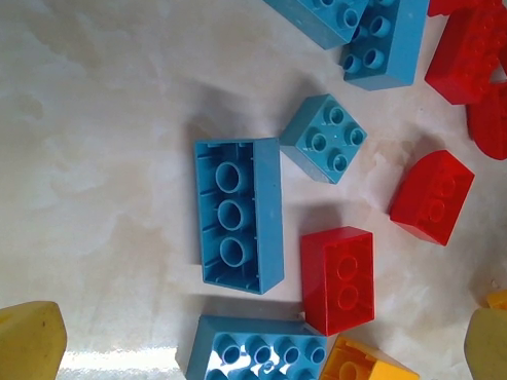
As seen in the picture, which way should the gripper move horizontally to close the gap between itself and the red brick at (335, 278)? right
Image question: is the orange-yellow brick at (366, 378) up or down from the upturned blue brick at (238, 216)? down
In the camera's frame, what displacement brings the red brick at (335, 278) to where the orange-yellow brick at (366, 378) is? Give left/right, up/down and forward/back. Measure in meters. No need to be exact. right by 0.02 metres, then down by 0.05 metres, then forward by 0.01 metres
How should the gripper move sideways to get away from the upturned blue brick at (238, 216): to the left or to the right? right
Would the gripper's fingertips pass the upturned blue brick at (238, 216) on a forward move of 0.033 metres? nope
